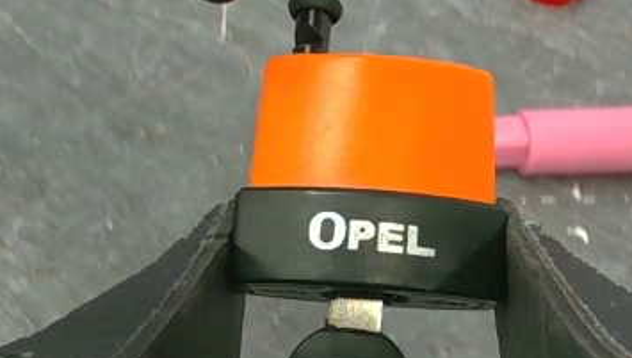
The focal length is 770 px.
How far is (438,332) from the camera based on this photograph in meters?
0.322

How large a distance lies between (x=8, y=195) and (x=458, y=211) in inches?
10.37

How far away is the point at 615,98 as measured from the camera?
1.390ft

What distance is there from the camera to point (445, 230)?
0.125 metres

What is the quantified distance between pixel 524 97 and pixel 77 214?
0.237 m

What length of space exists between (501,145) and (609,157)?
0.180 ft

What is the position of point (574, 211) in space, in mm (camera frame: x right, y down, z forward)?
(127, 16, 370)

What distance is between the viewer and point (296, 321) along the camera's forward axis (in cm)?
31.8

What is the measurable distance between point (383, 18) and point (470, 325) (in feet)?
0.639

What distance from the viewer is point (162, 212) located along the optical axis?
344 mm

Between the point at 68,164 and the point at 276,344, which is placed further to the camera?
the point at 68,164

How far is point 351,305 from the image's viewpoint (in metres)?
0.130

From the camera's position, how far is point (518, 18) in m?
0.457

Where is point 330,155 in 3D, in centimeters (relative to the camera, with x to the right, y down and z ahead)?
(0.3, -0.4, 13.0)

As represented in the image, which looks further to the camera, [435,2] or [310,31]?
[435,2]

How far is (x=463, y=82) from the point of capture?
5.35 inches

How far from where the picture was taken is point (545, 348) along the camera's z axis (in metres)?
0.095

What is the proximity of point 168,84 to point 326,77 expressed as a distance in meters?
0.268

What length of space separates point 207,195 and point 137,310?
259 mm

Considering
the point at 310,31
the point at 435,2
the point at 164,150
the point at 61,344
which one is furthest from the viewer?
the point at 435,2

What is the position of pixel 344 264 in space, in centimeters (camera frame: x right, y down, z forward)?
(0.5, 1.3, 12.3)

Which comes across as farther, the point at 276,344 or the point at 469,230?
the point at 276,344

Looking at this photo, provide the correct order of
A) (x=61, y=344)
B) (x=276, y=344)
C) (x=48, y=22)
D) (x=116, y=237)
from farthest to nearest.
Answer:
(x=48, y=22) > (x=116, y=237) > (x=276, y=344) > (x=61, y=344)
